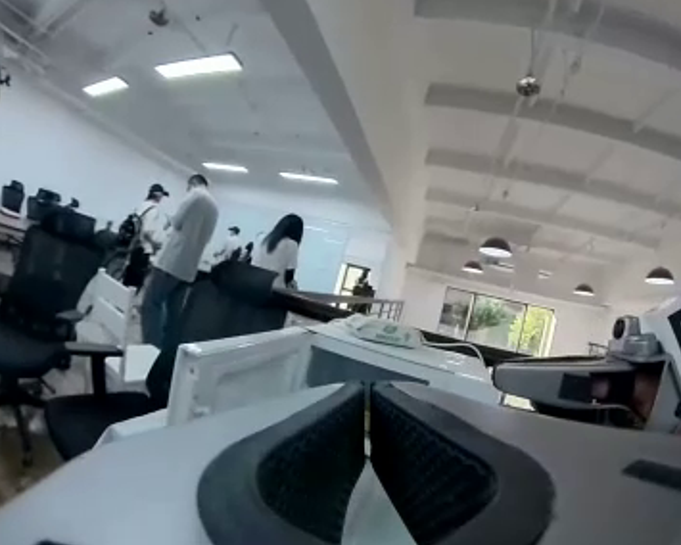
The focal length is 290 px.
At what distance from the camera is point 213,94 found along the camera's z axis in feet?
13.36

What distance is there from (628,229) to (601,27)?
4.49m

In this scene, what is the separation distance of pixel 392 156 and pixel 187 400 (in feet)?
9.60

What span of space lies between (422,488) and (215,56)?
128.83 inches

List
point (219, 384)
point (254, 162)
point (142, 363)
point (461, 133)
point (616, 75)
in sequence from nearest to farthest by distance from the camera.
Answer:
point (219, 384) < point (142, 363) < point (616, 75) < point (461, 133) < point (254, 162)

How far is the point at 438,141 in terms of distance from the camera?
4.16 metres

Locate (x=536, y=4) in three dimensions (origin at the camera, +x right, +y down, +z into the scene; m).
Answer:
(1.602, -2.208, 1.490)

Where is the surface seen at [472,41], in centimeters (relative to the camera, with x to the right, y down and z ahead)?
(130.3, -231.1, 218.7)

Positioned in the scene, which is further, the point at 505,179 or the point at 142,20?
the point at 505,179

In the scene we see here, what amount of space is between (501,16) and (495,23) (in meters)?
0.08

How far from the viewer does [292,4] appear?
921 mm

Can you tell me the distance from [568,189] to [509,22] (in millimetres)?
3212

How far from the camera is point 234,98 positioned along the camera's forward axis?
4106 millimetres

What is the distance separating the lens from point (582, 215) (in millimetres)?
4384

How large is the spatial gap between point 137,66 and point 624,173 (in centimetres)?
784.7

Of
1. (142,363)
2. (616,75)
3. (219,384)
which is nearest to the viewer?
(219,384)

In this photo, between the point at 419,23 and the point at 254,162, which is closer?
the point at 419,23

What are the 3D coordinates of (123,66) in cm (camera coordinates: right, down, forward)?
(-365.0, -323.2, 348.1)

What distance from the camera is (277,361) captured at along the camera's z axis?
556mm

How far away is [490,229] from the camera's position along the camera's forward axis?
5553 millimetres

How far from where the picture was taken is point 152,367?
1.13 meters

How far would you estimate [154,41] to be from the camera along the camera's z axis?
2.90 m

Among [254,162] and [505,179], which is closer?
[505,179]
